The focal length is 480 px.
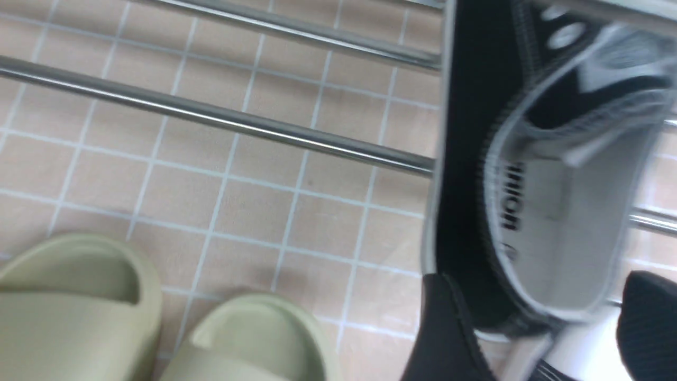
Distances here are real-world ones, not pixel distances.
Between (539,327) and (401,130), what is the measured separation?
17.8 centimetres

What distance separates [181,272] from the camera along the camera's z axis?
1.000 feet

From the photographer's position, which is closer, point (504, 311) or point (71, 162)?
point (504, 311)

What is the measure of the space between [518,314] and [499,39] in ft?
0.362

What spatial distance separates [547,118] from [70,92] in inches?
11.60

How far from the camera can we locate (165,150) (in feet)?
1.056

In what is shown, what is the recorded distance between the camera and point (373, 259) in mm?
313

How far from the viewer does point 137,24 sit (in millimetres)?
341

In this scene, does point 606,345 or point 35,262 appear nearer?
point 35,262

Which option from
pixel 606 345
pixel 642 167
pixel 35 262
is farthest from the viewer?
pixel 606 345

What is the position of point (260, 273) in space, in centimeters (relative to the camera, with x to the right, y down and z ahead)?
(-5.6, 4.8, 30.7)

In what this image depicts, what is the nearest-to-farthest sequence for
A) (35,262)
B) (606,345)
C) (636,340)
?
(636,340) < (35,262) < (606,345)

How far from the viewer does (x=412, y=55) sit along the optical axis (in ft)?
1.119

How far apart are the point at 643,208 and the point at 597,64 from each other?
20.1 centimetres

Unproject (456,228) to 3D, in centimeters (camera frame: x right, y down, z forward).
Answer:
(4.6, 1.3, 20.4)

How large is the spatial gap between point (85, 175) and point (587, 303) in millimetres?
299

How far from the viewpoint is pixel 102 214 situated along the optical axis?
1.017 feet

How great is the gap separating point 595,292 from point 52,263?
28.1cm

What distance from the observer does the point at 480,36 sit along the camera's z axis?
20.7cm

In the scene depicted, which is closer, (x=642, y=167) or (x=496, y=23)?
(x=642, y=167)

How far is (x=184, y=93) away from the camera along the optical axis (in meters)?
0.331

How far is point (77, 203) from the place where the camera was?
311mm

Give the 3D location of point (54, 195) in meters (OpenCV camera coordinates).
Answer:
(-0.190, -0.002, 0.311)
